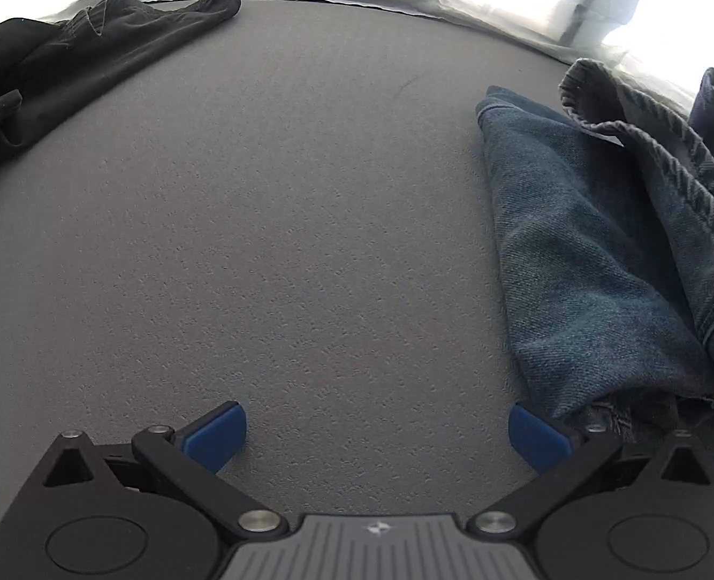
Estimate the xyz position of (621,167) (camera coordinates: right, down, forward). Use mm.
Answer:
(166, -81, 205)

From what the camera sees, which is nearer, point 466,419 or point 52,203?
point 466,419

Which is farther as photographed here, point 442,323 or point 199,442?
point 442,323

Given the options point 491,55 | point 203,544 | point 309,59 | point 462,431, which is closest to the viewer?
point 203,544

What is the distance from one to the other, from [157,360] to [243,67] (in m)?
0.232

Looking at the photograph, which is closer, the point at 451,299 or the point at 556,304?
the point at 556,304

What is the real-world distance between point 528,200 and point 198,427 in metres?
0.184

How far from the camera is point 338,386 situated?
16.6 centimetres

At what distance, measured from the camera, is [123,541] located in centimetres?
4.8

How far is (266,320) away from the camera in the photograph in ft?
0.574

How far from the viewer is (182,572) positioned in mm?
44

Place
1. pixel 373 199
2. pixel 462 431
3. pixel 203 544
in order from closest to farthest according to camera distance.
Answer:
pixel 203 544 < pixel 462 431 < pixel 373 199

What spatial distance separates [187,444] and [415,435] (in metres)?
0.098

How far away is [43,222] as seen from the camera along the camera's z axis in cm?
18.5

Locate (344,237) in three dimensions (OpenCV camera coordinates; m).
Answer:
(-0.006, -0.026, 0.201)

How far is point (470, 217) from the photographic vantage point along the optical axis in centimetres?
22.0

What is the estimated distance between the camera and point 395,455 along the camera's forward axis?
15.5 cm

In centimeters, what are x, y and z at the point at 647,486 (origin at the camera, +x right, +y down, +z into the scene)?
(5.7, 3.8, 5.6)

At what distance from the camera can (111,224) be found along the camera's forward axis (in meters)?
0.189

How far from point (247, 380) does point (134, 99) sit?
23.3 centimetres

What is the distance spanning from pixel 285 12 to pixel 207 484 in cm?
41.4

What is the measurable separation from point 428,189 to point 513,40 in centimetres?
29.8

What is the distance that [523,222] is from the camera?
19.0cm
